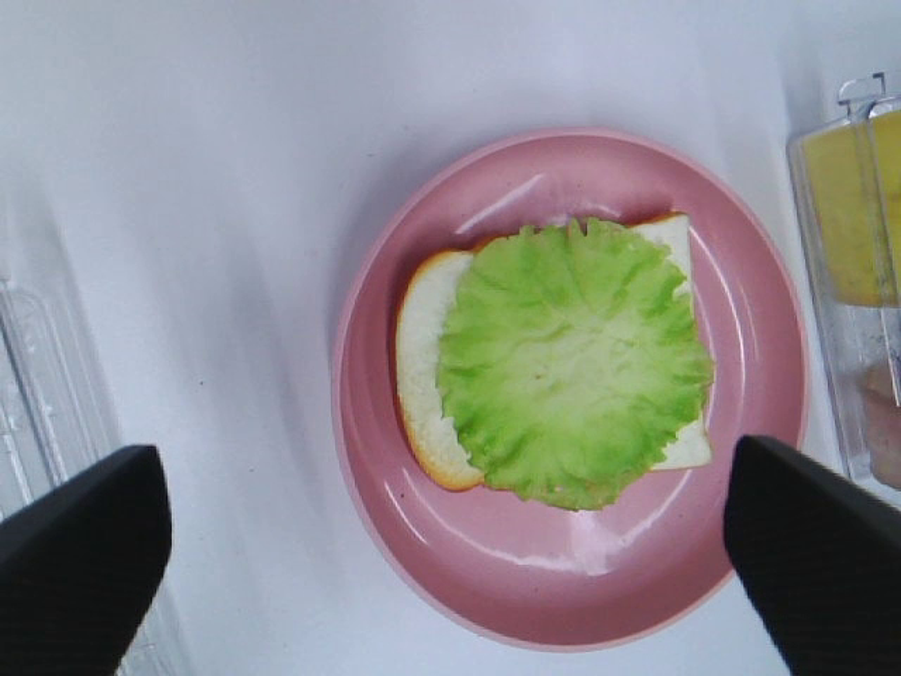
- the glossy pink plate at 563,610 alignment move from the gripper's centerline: Right by 0.051 metres; down by 0.151 metres
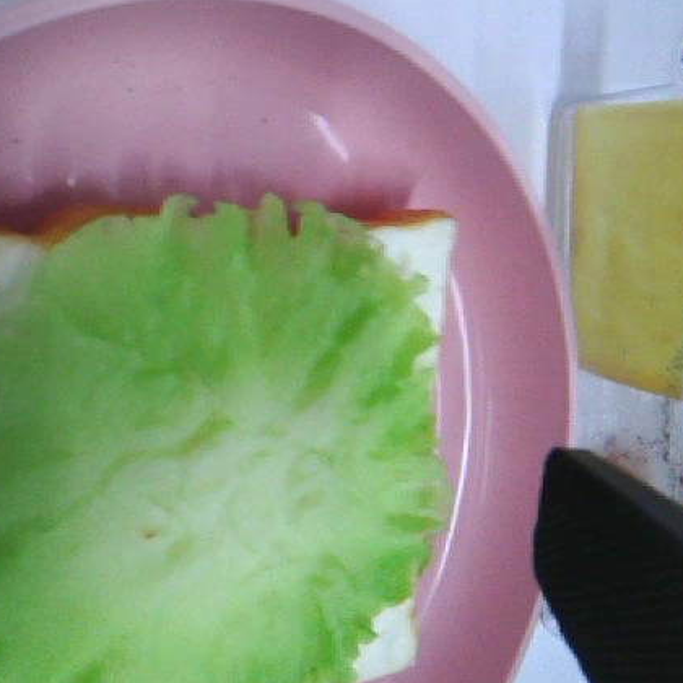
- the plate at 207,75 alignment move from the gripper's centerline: Left by 0.005 metres; up by 0.058 metres
